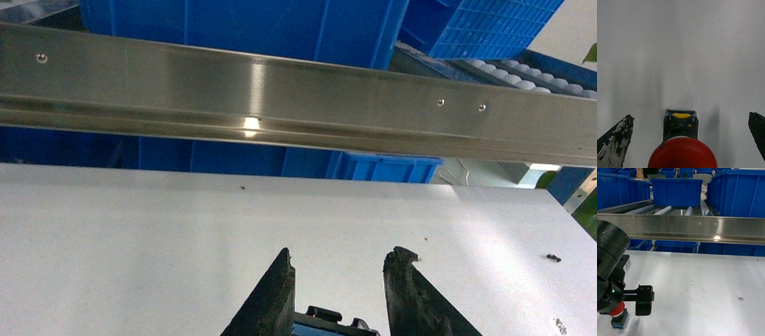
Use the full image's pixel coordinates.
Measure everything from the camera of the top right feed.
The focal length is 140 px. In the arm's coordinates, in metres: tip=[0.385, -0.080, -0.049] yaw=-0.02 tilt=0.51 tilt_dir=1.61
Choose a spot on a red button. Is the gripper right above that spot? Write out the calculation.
Red button: pixel (682, 155)
Where the gripper would land: (690, 110)
Error right in the image ≈ -0.006 m
Error up in the image ≈ -0.012 m
Image right, in the arm's axes = (cos(yaw), sin(yaw)) = (cos(-0.02), sin(-0.02)) = (1.000, -0.020)
Image up, in the arm's axes = (-sin(yaw), cos(yaw)) = (0.020, 1.000)
Move = error right · image right + error up · image up = -0.006 · (1.000, -0.020) + (-0.012) · (0.020, 1.000) = (-0.006, -0.012) m
New position = tip + move = (0.385, -0.080) + (-0.006, -0.012) = (0.379, -0.092) m
Length of the move = √((-0.006)² + (-0.012)²) = 0.013 m
Lined up (within 0.02 m)? 0.013 < 0.02, so yes
